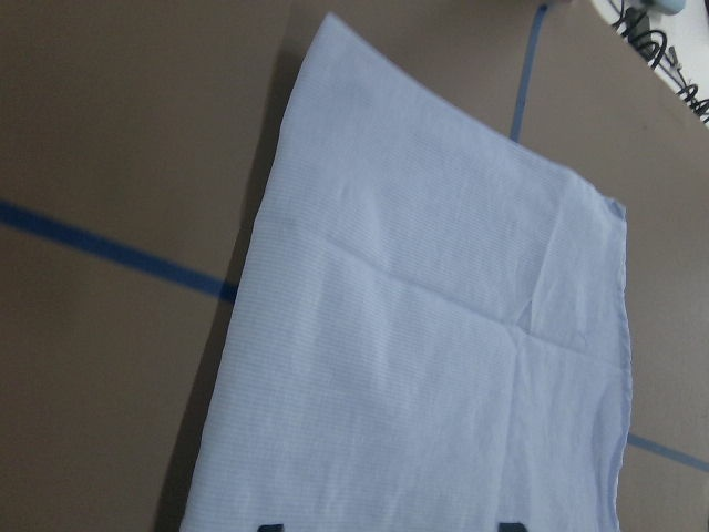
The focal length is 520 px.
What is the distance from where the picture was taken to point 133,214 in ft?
0.735

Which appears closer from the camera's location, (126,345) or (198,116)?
(126,345)

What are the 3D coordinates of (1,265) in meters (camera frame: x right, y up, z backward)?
(-0.135, 0.001, -0.196)

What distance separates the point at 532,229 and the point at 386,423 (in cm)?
17.6

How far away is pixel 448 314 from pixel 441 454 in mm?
82

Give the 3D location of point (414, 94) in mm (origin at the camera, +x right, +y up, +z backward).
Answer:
(36, 104, -306)

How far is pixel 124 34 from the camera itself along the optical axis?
227 mm

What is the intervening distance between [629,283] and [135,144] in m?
0.397

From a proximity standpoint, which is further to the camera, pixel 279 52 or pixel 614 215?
pixel 614 215

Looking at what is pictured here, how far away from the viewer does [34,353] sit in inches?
7.91

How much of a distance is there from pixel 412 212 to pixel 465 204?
0.148ft

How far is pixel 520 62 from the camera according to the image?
1.228 ft

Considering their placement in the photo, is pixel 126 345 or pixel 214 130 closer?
pixel 126 345

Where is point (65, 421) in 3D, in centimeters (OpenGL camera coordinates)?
(-11.6, -6.1, -20.6)

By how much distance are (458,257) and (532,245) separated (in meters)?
0.073

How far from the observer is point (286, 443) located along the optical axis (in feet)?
0.801

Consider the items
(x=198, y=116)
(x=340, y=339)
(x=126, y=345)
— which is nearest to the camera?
(x=126, y=345)

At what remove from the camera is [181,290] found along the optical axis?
0.766ft

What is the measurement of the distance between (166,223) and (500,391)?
0.230 metres

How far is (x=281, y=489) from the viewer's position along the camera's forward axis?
0.242 m

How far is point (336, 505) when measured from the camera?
25.9 cm

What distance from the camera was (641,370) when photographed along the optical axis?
44.3 centimetres

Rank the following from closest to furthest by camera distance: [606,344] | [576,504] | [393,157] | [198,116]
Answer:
[198,116], [393,157], [576,504], [606,344]
